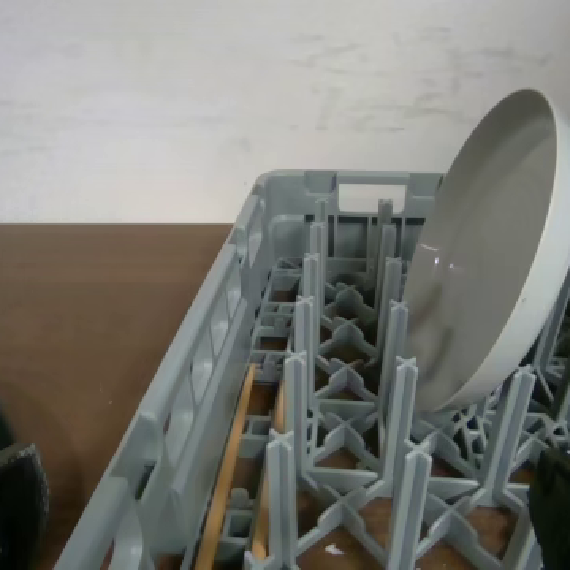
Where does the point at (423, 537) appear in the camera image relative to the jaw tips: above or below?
Below.

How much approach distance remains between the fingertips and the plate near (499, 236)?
8.7 in.

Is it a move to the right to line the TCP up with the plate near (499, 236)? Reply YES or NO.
YES.

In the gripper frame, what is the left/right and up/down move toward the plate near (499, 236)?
Right 5.0 in; down 1.2 in.

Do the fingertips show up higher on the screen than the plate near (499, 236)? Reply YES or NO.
NO.

